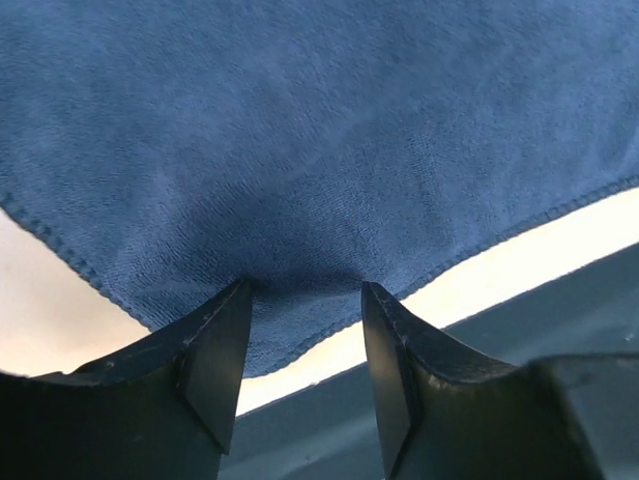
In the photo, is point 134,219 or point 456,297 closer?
point 134,219

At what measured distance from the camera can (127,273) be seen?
125 millimetres

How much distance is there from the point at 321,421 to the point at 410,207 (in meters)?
0.131

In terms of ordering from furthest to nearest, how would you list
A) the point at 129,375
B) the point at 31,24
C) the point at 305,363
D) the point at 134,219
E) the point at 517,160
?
the point at 305,363 → the point at 517,160 → the point at 134,219 → the point at 31,24 → the point at 129,375

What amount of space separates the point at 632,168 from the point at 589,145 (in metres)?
0.029

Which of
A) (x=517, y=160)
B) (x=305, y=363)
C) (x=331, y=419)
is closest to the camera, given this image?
(x=517, y=160)

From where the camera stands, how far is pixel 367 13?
0.340 feet

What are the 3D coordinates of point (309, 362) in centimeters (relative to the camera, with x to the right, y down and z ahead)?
(-0.5, 5.6, 18.4)

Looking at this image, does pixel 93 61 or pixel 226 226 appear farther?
pixel 226 226

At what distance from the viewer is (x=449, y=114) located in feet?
0.417

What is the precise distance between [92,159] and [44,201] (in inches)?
0.72

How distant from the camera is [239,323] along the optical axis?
0.129 meters

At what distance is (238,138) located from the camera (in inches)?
4.44

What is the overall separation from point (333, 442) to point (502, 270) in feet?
0.439

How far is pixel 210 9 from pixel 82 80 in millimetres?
35

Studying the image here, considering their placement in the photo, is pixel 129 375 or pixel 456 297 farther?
pixel 456 297

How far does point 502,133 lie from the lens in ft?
0.447

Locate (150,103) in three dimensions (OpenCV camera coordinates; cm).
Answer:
(-4.3, -3.5, 10.2)

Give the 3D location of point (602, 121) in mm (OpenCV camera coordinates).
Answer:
(102, -43, 145)

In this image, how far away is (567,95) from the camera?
0.443 ft

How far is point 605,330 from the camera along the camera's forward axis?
0.236 metres

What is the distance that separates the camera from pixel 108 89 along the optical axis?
98 mm

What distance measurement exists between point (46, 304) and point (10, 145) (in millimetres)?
57
